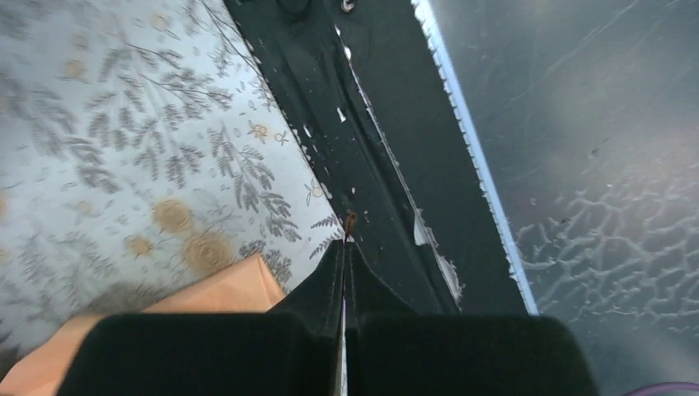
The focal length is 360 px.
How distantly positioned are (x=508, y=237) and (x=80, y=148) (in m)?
0.348

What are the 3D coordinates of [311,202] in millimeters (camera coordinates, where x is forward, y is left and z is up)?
(286, 32, -1)

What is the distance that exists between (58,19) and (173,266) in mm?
189

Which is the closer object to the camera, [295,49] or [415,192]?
[295,49]

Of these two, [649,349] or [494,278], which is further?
[649,349]

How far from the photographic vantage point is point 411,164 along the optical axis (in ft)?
0.930

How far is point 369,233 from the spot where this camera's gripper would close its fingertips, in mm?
151

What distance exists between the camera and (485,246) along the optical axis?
1.024 feet

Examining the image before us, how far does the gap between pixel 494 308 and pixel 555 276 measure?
64mm

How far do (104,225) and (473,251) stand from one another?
304 mm

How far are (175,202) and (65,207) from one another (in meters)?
0.081

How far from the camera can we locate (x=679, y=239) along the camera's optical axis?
0.334 metres

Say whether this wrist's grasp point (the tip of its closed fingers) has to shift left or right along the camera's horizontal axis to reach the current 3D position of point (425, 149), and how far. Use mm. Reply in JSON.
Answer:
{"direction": "right", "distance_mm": 61}

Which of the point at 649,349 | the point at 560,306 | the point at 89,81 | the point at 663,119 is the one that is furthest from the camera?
the point at 649,349

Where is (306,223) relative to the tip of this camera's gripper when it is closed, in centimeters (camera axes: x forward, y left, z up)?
(14.2, 3.5, 0.1)

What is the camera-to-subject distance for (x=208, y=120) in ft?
0.851

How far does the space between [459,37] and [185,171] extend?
0.749 feet

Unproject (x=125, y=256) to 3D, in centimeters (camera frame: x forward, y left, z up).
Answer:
(28.3, 18.1, -4.4)

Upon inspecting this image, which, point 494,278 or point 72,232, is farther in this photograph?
point 494,278

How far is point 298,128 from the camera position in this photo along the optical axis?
0.879 ft

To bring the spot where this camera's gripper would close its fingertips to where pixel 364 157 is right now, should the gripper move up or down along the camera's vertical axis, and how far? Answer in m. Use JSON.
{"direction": "up", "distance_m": 0.053}

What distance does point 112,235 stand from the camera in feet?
0.906

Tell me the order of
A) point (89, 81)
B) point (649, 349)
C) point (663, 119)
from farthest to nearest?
point (649, 349), point (663, 119), point (89, 81)

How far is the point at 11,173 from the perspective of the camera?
255 mm

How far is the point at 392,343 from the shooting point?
0.032m

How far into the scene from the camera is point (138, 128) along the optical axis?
0.838 ft

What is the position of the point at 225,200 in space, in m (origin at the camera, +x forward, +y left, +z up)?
(0.278, 0.099, 0.001)
